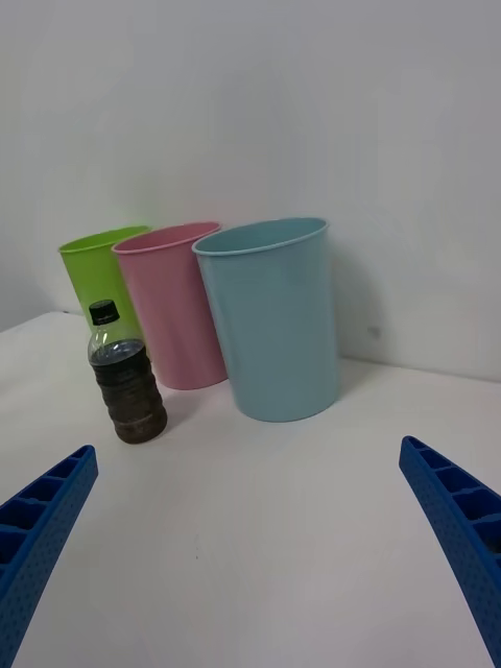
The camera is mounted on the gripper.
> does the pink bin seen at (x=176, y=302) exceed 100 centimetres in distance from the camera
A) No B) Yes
A) No
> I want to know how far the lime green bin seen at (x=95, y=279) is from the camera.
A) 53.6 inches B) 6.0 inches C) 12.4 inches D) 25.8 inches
D) 25.8 inches
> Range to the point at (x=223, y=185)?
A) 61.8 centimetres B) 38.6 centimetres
A) 61.8 centimetres
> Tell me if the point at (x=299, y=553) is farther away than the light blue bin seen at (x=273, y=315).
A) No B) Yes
A) No
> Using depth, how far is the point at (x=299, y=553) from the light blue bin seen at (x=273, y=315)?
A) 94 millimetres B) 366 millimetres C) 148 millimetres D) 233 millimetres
D) 233 millimetres
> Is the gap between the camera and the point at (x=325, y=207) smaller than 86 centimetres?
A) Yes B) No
A) Yes
